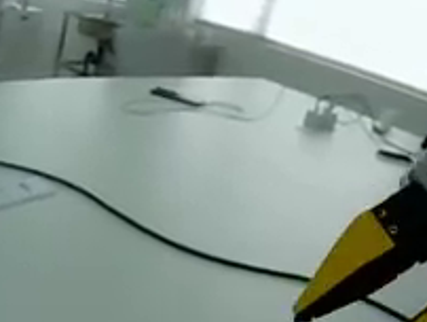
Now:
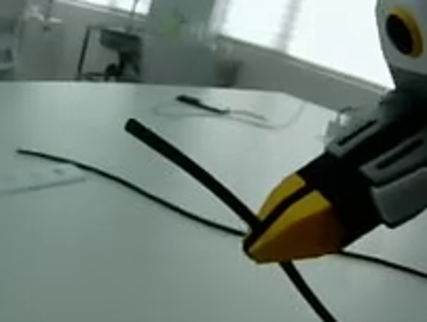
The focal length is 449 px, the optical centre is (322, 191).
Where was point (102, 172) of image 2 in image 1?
[71, 184]
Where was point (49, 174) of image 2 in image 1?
[16, 191]
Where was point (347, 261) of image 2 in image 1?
hidden
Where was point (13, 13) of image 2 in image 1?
out of view
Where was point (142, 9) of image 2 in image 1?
out of view
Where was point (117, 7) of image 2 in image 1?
out of view
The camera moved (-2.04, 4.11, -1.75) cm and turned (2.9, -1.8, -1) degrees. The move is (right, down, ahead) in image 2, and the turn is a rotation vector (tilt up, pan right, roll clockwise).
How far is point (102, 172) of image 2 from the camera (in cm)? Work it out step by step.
Same point in image 1: (71, 184)
Lens distortion: too large to triangulate
Estimated depth ≈ 62.4 cm
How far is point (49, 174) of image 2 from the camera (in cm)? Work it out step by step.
Same point in image 1: (16, 191)
Lens distortion: too large to triangulate
Estimated depth ≈ 55.3 cm
